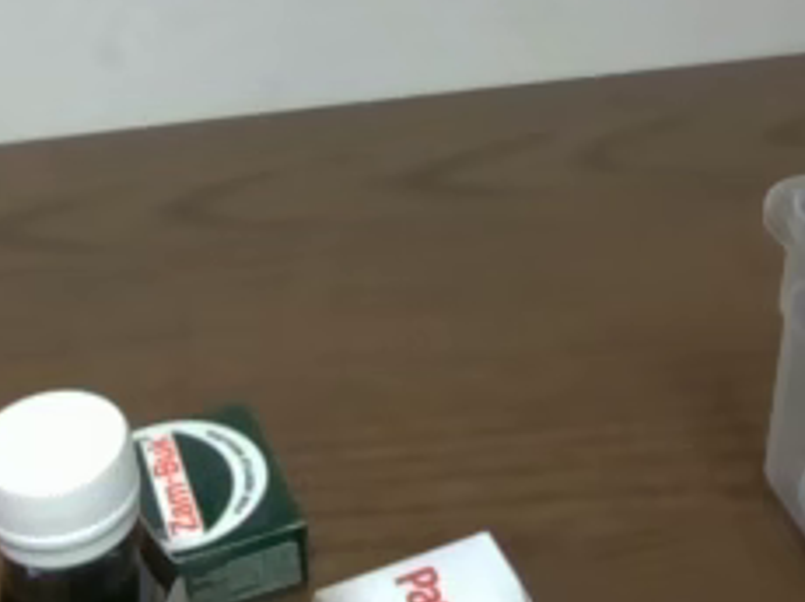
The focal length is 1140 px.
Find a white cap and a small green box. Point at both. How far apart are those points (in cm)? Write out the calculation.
White cap: at (57, 456), depth ~ 20.7 cm
Small green box: at (225, 523), depth ~ 31.3 cm
Offset in the image plane ~ 4.0 cm
Depth offset = 31.3 - 20.7 = 10.6 cm
Straight-line distance = sqrt(offset in the image plane**2 + depth offset**2) = sqrt(4.0**2 + 10.6**2) = 11.3 cm
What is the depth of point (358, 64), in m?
0.622
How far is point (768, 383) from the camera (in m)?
0.407
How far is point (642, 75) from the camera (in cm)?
66.6
